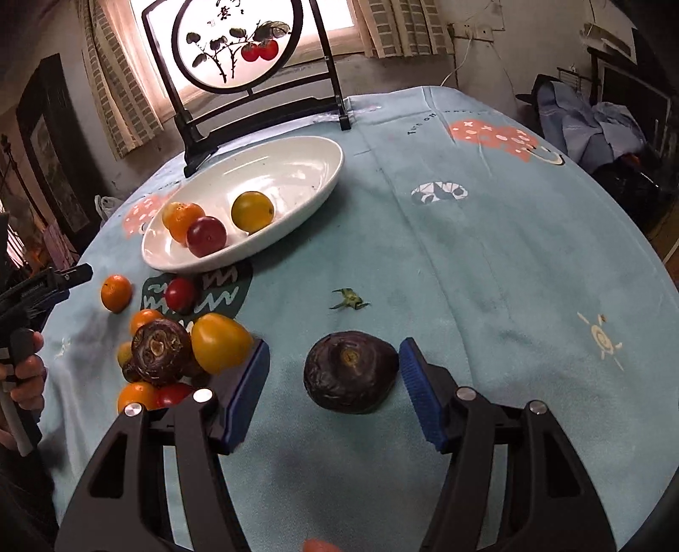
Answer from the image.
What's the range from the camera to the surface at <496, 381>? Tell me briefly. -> Roughly 10.8 cm.
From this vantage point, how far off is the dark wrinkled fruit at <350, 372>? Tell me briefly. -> I'd estimate 11.6 cm.
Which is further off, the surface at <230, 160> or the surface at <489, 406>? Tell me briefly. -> The surface at <230, 160> is farther.
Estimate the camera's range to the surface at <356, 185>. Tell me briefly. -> Its depth is about 26.3 cm.
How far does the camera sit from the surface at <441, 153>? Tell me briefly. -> The depth is 25.7 cm.
